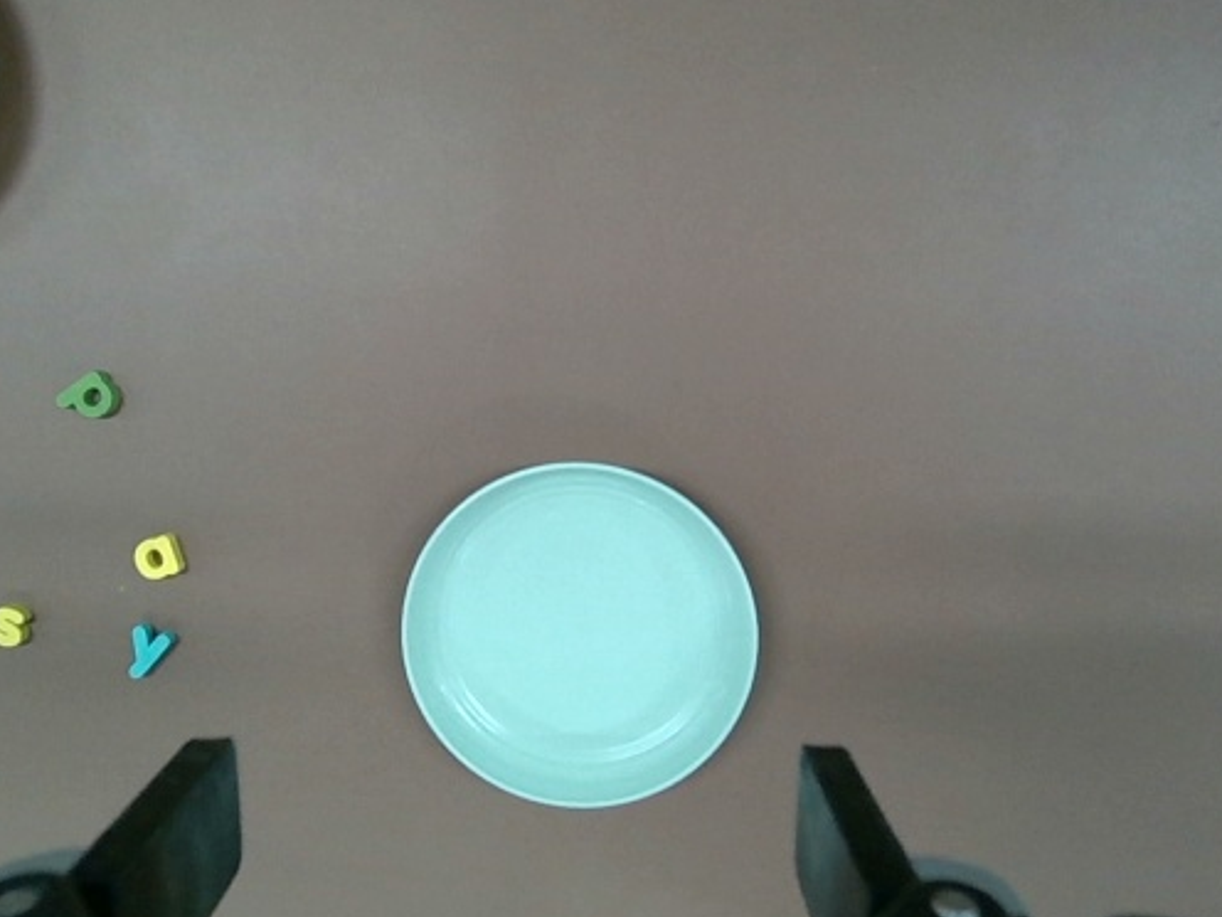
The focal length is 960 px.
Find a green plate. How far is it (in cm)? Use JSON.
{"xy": [580, 624], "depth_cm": 54.9}
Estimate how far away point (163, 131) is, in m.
0.538
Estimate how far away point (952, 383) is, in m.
0.520
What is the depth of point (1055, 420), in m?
0.518
